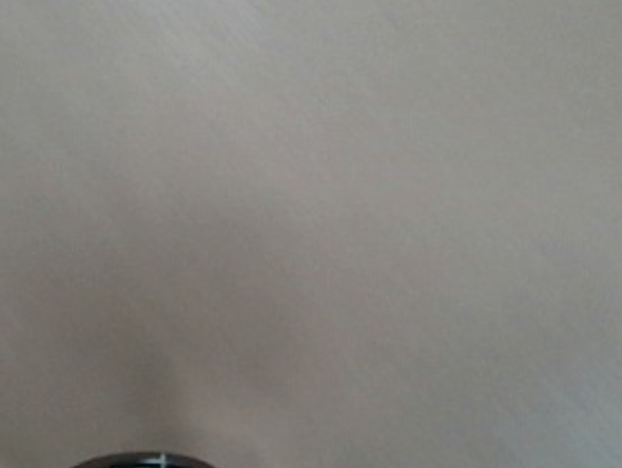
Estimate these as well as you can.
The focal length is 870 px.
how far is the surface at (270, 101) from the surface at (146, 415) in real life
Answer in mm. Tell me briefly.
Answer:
Measured point to point, the surface at (146, 415) and the surface at (270, 101) are 72 millimeters apart.
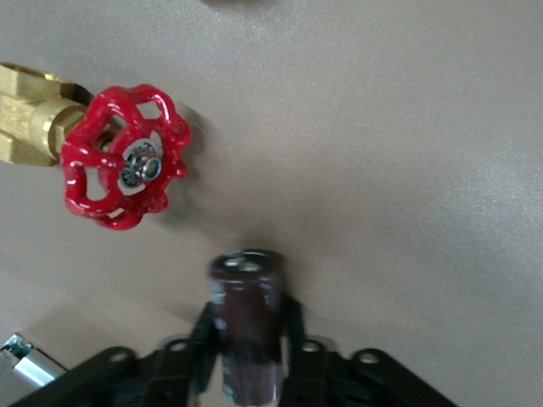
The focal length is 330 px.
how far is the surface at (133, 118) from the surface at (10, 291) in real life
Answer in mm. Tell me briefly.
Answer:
Measured point to point, the surface at (10, 291) and the surface at (133, 118) are 134 millimeters apart.
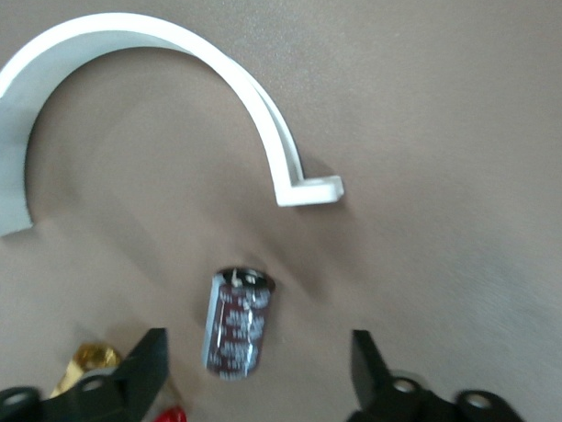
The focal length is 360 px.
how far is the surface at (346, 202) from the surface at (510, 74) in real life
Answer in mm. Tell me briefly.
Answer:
Measured point to point, the surface at (510, 74) and the surface at (346, 202) are 88 millimeters apart.
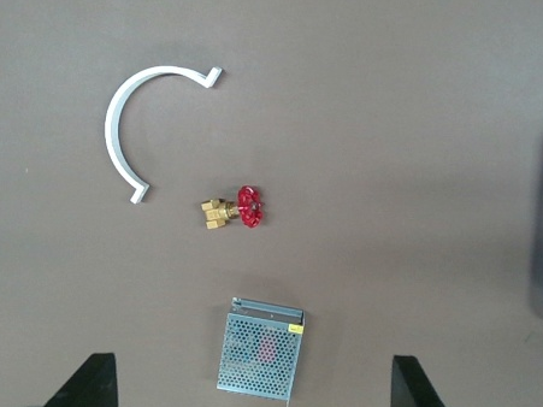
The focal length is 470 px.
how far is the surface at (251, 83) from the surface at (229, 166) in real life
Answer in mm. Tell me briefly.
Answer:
Measured point to point, the surface at (229, 166) and the surface at (251, 83) are 108 millimeters apart.
